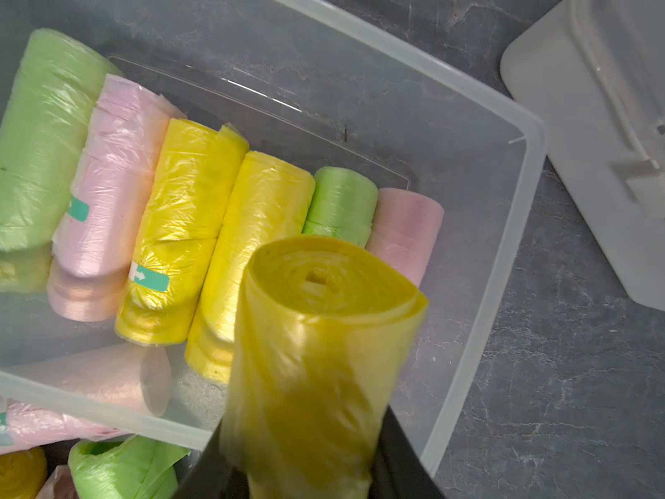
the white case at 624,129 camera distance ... 19.8 centimetres
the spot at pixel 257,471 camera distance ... 6.3 centimetres
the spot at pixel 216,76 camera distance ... 19.9 centimetres
